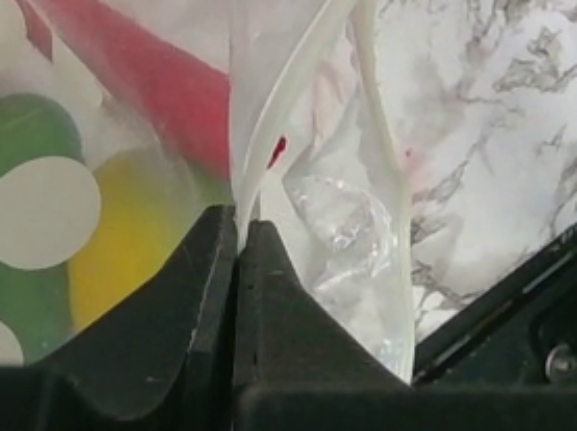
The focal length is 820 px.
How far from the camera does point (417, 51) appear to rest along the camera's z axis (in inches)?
18.48

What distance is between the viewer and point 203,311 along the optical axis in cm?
9.7

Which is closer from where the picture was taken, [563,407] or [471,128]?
[563,407]

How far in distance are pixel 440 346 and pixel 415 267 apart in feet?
0.18

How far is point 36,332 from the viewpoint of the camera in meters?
0.17

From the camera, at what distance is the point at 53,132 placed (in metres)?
0.19

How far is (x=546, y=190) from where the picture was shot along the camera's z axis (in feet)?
1.79

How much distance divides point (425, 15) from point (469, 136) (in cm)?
8.0

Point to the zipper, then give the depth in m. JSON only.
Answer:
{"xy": [332, 15], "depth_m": 0.162}

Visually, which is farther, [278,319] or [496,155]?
[496,155]

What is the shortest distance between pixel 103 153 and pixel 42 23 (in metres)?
0.04

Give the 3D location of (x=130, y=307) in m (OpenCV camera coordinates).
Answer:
(-0.019, 0.011, 0.098)

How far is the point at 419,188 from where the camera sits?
48.0cm

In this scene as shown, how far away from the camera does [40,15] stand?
0.680 feet

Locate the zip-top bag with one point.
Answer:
(121, 26)

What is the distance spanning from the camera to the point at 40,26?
206 millimetres

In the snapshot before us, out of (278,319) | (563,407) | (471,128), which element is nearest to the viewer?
(563,407)

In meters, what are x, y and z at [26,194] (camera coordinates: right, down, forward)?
(-0.059, -0.005, 0.184)

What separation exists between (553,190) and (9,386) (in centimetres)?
54.6
